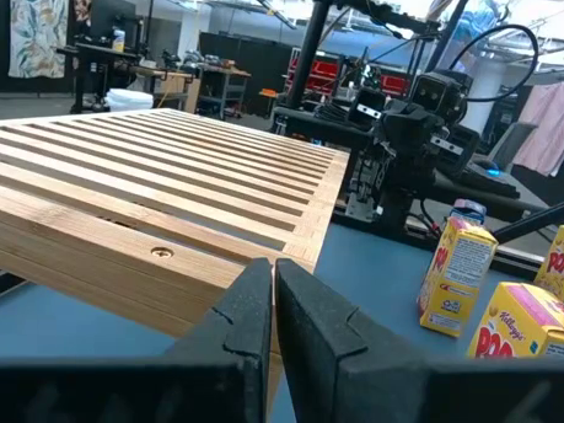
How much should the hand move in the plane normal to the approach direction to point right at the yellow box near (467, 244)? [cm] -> It's 23.6 centimetres to the right and 12.8 centimetres down in the gripper's frame.
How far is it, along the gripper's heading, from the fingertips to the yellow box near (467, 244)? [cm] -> About 28.9 centimetres.
